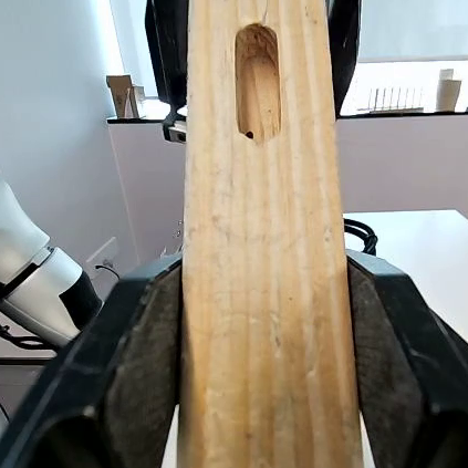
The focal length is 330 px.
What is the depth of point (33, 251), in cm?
32.2
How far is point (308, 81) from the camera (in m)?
0.096
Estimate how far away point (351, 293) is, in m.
0.082
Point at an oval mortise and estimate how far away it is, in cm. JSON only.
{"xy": [259, 83], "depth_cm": 10.2}
